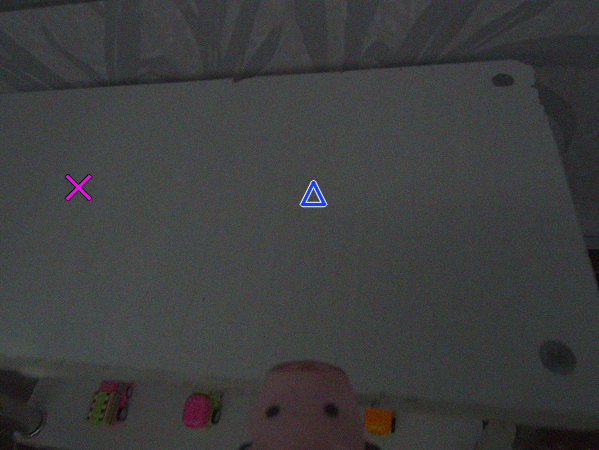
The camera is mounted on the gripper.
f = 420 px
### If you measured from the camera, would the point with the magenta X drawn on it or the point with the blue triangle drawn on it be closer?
point with the blue triangle drawn on it

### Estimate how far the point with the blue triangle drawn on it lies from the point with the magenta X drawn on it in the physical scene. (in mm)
151

